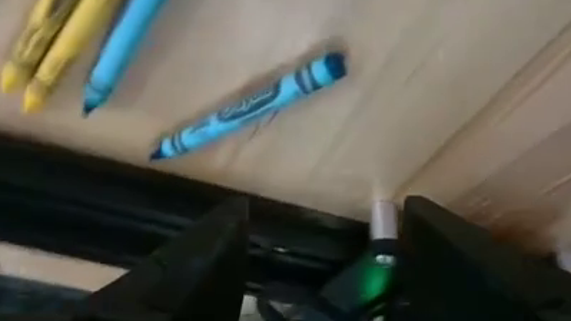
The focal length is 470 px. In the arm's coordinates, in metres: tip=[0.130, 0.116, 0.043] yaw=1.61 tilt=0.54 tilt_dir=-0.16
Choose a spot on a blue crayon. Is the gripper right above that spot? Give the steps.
Blue crayon: at (322, 72)
Spot straight below the gripper: (339, 81)
Error right in the picture ≈ -0.005 m
Error up in the picture ≈ 0.003 m
Picture right, in the arm's axes = (cos(yaw), sin(yaw)) = (cos(1.61), sin(1.61)) = (-0.039, 0.999)
Picture up, in the arm's axes = (-sin(yaw), cos(yaw)) = (-0.999, -0.039)
Move = error right × picture right + error up × picture up = -0.005 × (-0.039, 0.999) + 0.003 × (-0.999, -0.039) = (-0.003, -0.005) m
Goal = tip + move = (0.130, 0.116) + (-0.003, -0.005) = (0.127, 0.111) m
Distance to move = √((-0.003)² + (-0.005)²) = 0.006 m
Lined up (within 0.02 m)? 0.006 < 0.02, so yes
